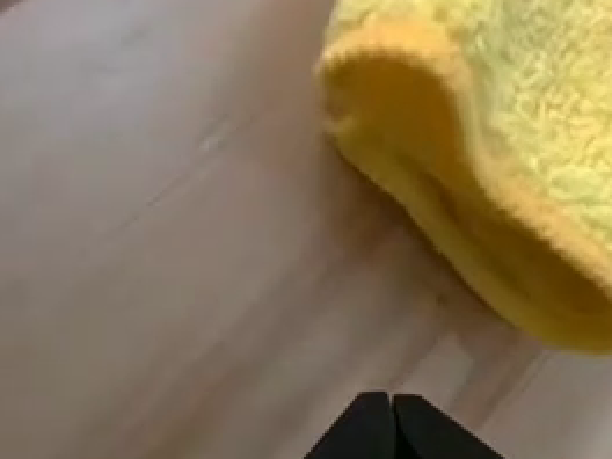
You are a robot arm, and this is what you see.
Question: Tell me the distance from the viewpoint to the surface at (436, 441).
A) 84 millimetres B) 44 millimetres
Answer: A)

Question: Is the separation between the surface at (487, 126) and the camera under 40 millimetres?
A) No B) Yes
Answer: A)

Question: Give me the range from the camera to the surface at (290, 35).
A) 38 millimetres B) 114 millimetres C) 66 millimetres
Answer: B)

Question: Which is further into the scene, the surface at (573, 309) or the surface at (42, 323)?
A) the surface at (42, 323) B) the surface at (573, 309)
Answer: B)

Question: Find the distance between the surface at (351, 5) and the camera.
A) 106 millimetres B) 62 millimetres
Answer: A)

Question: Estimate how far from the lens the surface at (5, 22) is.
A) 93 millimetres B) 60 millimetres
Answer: A)

